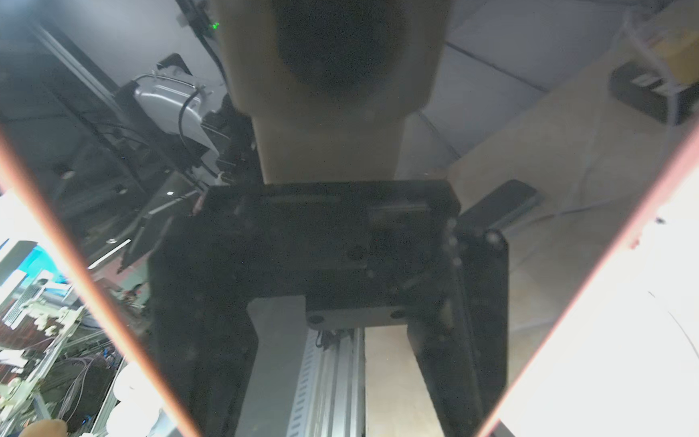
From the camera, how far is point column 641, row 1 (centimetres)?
About 43.6 centimetres from the camera.
